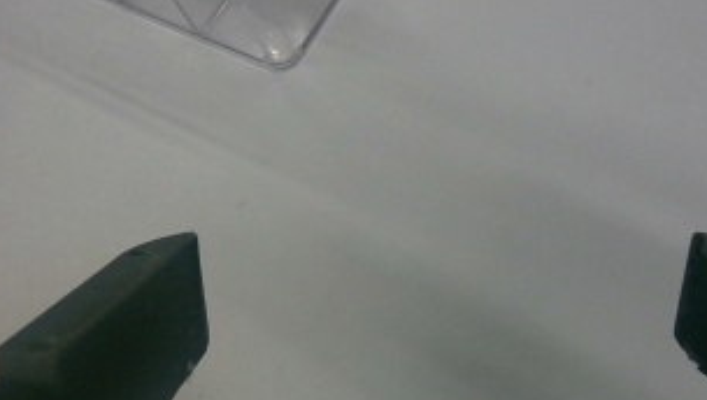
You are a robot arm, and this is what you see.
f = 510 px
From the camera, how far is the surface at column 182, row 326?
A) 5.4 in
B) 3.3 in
B
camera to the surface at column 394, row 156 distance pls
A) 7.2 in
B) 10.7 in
A
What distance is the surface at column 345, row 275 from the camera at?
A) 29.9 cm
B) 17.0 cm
B
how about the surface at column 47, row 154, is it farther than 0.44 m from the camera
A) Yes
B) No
B
